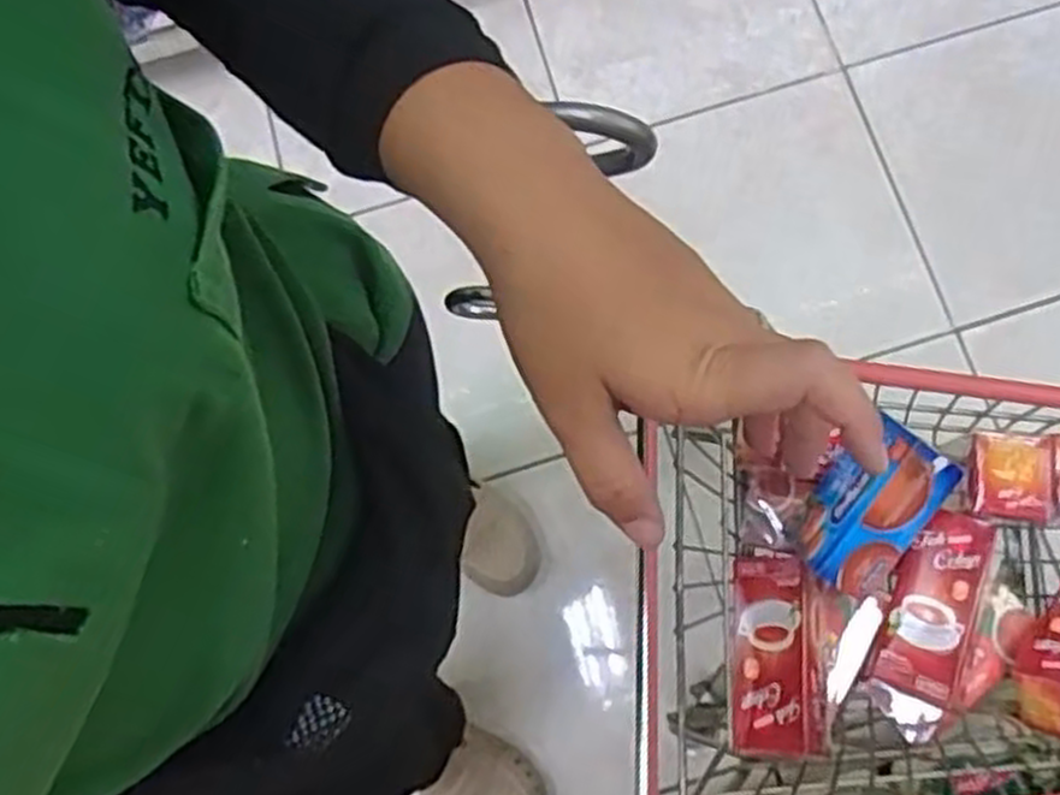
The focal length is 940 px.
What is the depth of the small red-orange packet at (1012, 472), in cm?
69.8
